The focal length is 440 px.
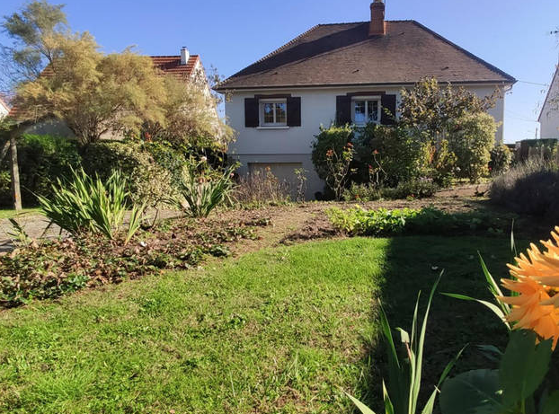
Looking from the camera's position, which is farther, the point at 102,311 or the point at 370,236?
the point at 370,236

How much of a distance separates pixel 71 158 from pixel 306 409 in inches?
532

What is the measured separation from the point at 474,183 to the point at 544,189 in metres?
6.47

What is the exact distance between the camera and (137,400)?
2.13 meters

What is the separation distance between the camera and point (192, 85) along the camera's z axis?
1739 centimetres

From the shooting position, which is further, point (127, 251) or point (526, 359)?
point (127, 251)

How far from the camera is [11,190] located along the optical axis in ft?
42.0

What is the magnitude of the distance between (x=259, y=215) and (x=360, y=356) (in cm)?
455

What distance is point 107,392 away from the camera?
2233 mm

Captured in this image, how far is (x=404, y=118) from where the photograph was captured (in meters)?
12.9

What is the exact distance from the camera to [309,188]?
15.7 metres

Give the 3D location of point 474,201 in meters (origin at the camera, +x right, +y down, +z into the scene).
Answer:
(3.61, -0.10, 7.74)

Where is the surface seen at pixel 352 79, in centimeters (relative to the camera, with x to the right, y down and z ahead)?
(266, -454, 1554)

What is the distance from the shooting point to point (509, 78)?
46.3ft

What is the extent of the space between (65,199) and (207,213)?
187cm

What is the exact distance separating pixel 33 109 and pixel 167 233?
1046cm

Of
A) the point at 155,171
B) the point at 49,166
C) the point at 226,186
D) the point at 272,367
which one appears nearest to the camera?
the point at 272,367

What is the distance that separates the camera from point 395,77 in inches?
596

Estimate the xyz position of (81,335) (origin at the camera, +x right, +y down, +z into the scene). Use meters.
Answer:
(-1.20, 0.80, 2.96)

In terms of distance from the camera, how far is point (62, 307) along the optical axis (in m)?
3.55

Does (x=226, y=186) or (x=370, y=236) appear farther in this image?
(x=226, y=186)

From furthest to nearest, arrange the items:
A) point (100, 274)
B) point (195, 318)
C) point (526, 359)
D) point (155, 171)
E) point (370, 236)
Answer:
point (155, 171)
point (370, 236)
point (100, 274)
point (195, 318)
point (526, 359)

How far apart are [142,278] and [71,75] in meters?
12.1
